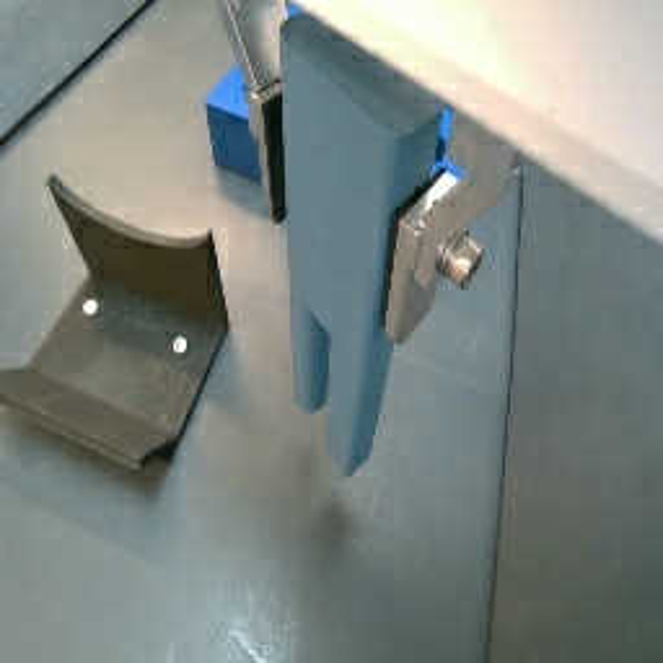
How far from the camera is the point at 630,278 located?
0.846 feet

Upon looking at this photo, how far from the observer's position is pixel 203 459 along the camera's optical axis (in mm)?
263

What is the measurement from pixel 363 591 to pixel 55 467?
0.20 meters

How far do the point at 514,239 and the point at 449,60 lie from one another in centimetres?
33.1

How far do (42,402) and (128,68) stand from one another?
349 millimetres

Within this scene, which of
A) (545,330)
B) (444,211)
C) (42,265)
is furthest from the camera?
(42,265)

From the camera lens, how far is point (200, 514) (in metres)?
0.25

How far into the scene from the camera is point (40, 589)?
0.23m

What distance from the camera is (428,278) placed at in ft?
0.37

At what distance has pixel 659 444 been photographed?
20.3 centimetres

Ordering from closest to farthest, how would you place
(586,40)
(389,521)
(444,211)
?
(586,40)
(444,211)
(389,521)

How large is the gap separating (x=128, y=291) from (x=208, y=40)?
314 mm

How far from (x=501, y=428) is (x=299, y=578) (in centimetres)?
15.7

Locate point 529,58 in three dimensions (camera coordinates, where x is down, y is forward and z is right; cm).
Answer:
(-3.3, 6.4, 3.3)

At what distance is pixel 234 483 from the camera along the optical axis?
257 mm

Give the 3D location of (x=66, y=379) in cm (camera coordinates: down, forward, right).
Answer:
(2.5, 27.7, -17.8)

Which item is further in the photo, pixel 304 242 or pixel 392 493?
pixel 392 493

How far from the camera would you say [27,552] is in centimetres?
23.4

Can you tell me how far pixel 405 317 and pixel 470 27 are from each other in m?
0.07

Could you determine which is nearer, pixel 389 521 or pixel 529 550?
pixel 529 550

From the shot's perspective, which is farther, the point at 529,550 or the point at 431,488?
the point at 431,488

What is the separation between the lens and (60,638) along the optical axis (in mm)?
216

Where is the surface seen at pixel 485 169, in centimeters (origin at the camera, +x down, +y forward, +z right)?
(-2.8, 9.3, 3.7)
